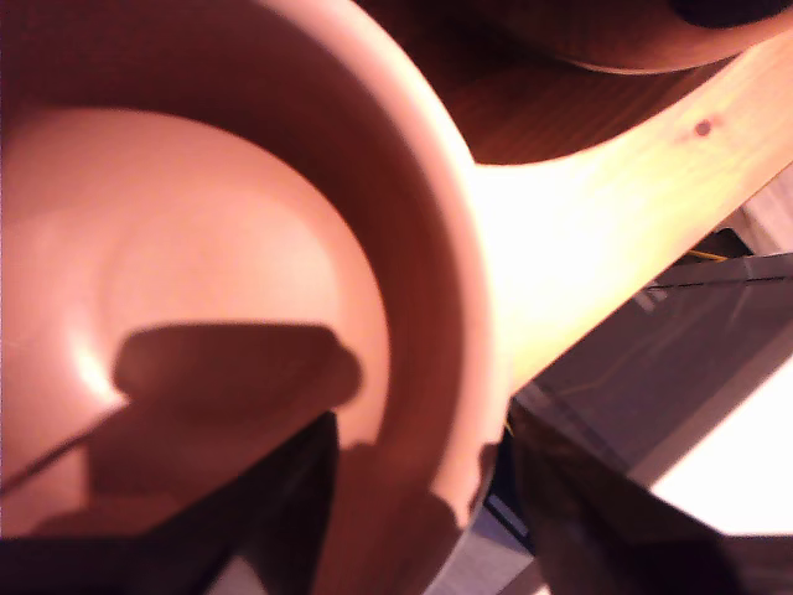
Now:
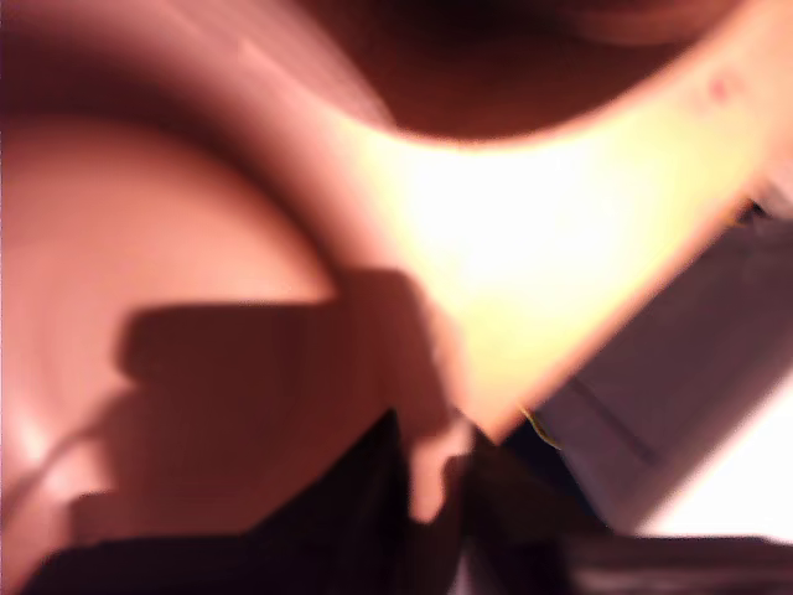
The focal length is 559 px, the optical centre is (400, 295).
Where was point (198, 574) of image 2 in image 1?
on the gripper
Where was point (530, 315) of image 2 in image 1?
[515, 316]
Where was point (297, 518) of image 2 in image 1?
on the gripper
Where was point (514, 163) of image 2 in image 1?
[506, 177]
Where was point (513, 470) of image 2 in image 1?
on the gripper
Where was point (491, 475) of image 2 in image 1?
on the gripper
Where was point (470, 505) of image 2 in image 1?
on the gripper
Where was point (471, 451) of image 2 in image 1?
on the gripper
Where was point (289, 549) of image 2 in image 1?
on the gripper
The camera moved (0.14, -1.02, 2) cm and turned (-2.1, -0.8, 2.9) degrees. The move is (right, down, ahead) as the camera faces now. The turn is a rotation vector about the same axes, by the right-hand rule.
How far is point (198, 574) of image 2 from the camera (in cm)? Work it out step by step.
In image 1: it moves with the camera, so can't triangulate
Estimated depth ~ 5.4 cm
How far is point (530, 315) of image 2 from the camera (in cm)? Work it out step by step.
In image 1: (515, 316)
Lens distortion: small
With the camera's turn undone = (515, 316) rotated by (2.1, 0.8, -2.9) degrees = (523, 289)
Shift in y = 289 - 315 = -26 px
Pixels from centre = 289 - 295 = -6 px
Depth = (focal length * move down - pixels from centre * move ahead) / shift = (559 * (-1.02) - (-6) * 2) / (-26) = (-570.18 - (-12)) / (-26) = -558.18 / (-26) = 21.5 cm
